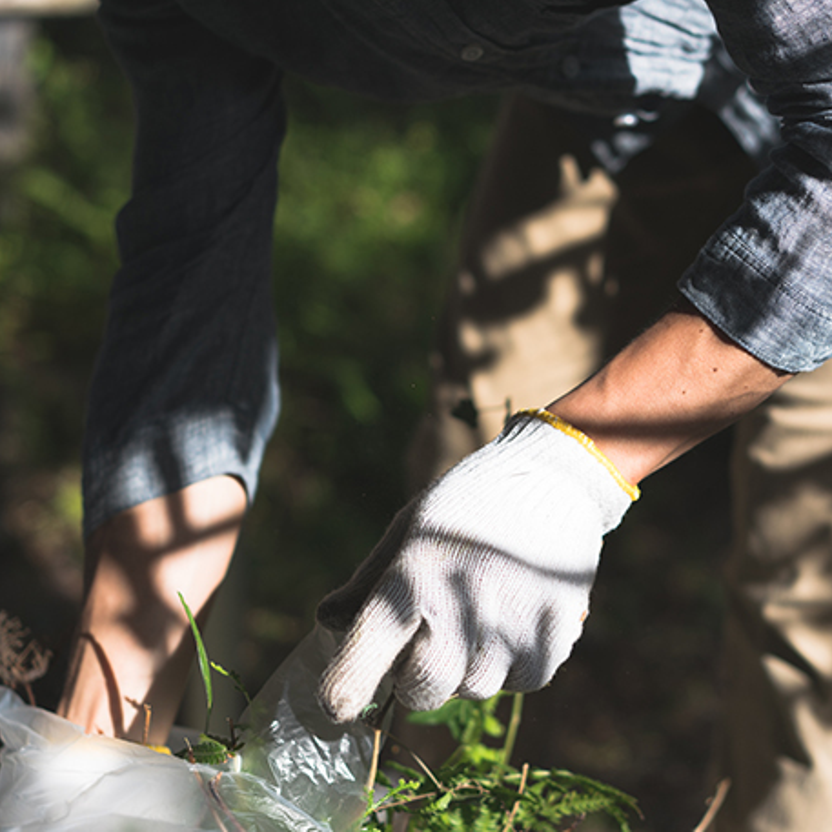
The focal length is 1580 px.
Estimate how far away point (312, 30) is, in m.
0.96
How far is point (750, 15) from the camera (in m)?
0.73
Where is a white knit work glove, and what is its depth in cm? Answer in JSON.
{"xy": [477, 576], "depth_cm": 75.9}
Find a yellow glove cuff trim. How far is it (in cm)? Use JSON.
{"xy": [585, 445], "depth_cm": 77.7}
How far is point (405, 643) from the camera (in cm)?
76.5
